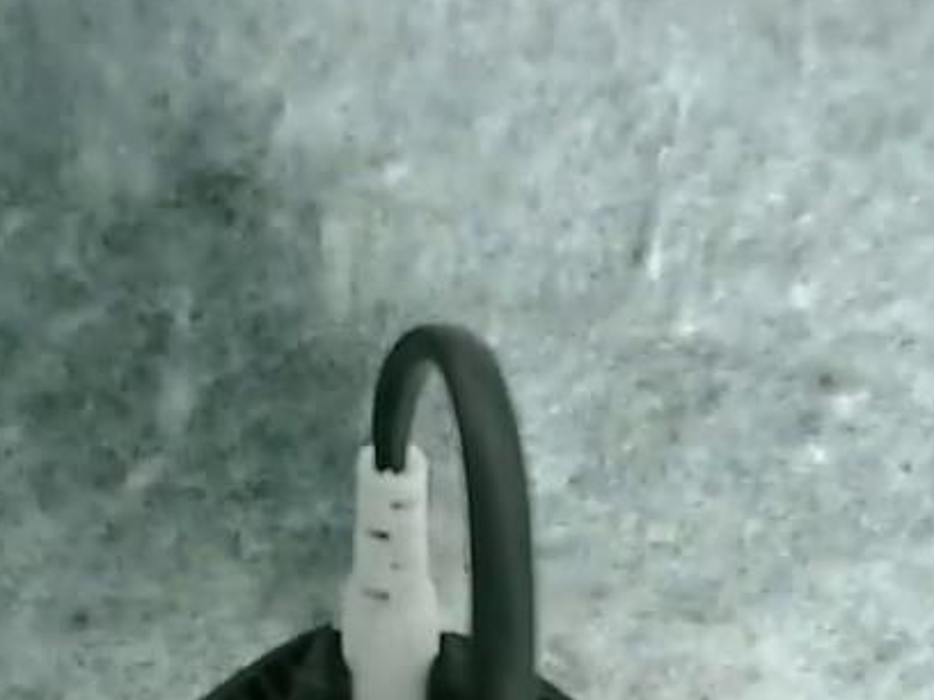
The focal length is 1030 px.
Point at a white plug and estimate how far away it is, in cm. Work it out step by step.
Position in the image: (390, 579)
Opposite edges: (346, 656), (436, 656)
Size in pixels = 436 - 346 = 90 px
Real size: about 1.0 cm
Depth = focal length * real size / size in pixels = 1030 * 1.0 / 90 = 11.4 cm
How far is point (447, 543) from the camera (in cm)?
15.0
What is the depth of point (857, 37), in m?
0.146
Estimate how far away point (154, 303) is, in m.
0.149
